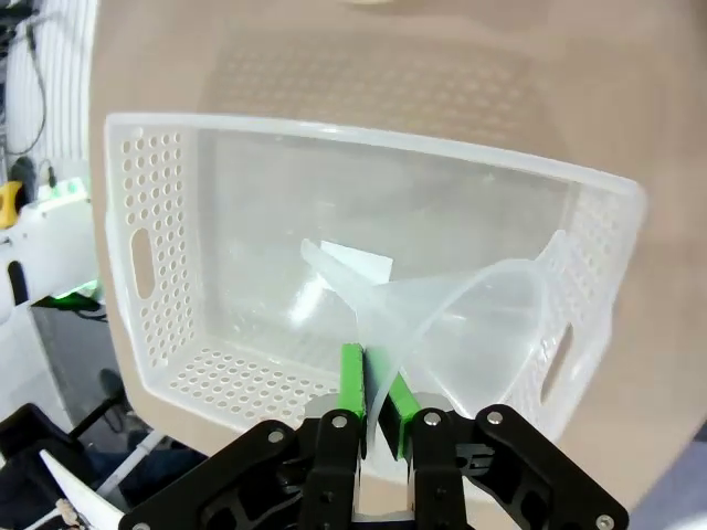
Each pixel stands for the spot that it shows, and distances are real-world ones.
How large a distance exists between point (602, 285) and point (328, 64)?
0.196 m

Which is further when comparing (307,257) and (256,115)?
(307,257)

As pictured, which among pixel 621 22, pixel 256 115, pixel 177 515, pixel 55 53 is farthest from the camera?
pixel 55 53

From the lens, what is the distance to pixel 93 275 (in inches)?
20.38

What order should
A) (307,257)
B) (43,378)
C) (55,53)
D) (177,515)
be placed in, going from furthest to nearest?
(43,378), (55,53), (307,257), (177,515)

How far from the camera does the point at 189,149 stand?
0.272 meters

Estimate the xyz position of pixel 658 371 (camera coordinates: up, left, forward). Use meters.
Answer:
(-0.073, -0.225, 0.231)

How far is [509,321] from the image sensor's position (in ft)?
0.819

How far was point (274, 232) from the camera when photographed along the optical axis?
0.920 feet

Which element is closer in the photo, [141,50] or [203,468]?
[203,468]

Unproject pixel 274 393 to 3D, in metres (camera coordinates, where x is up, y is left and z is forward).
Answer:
(-0.093, 0.062, 0.296)

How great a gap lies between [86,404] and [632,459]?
2700mm

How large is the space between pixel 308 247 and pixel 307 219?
0.068ft

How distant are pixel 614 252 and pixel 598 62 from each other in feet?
0.374

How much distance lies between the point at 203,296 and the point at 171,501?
270 mm

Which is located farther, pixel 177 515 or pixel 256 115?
pixel 256 115

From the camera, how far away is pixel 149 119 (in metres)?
0.190

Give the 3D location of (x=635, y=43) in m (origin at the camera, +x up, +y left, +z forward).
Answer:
(0.130, -0.159, 0.160)

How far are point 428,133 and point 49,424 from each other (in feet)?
6.941

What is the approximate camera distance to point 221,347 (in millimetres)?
337

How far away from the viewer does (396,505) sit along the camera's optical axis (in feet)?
1.195

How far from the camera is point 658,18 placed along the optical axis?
146 millimetres

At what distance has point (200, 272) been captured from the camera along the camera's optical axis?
12.45 inches
